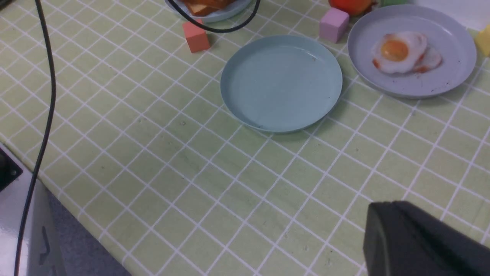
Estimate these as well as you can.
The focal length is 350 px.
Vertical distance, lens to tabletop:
438mm
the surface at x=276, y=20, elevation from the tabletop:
0mm
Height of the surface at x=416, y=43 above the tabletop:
26mm
